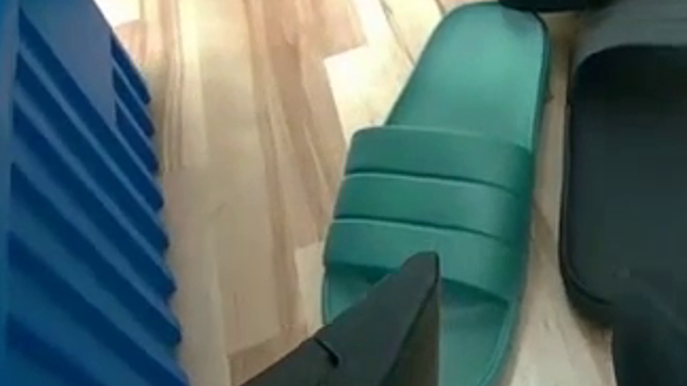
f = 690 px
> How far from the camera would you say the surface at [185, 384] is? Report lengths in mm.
365 mm
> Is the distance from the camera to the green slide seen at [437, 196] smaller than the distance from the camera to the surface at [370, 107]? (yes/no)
yes
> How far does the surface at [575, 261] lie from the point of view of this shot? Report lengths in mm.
324 mm
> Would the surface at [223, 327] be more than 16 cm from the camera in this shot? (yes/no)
yes
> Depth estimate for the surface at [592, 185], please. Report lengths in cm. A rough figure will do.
34 cm
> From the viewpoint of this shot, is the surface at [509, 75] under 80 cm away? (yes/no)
yes
